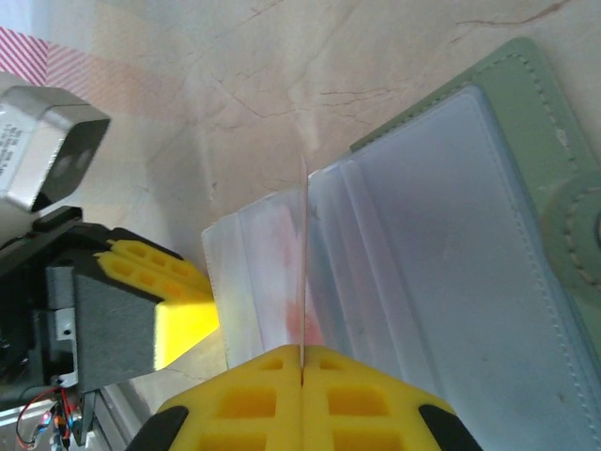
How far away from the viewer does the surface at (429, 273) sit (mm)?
Its depth is about 111 mm.
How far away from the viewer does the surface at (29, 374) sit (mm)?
Its depth is about 160 mm.
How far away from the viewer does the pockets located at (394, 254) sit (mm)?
Its depth is about 119 mm.
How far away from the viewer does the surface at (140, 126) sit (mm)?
Its depth is about 278 mm.
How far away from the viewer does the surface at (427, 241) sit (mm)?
Its depth is about 111 mm.
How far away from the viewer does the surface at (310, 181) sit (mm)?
Its depth is about 146 mm.
